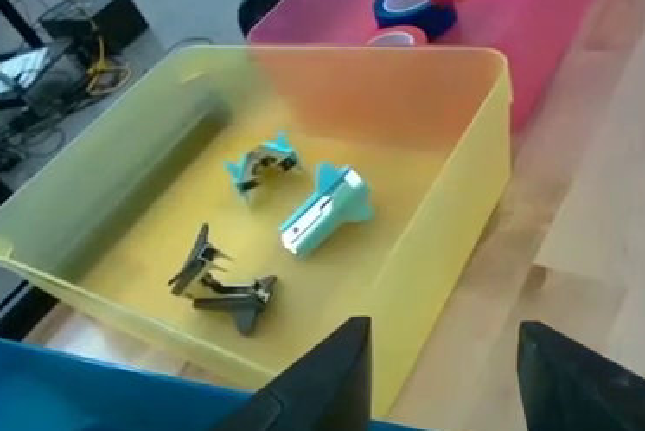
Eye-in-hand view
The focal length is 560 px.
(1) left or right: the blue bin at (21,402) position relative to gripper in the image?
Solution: left
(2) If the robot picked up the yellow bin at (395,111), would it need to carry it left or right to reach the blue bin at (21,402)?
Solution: left
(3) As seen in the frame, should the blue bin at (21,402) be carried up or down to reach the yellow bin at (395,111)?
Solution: up
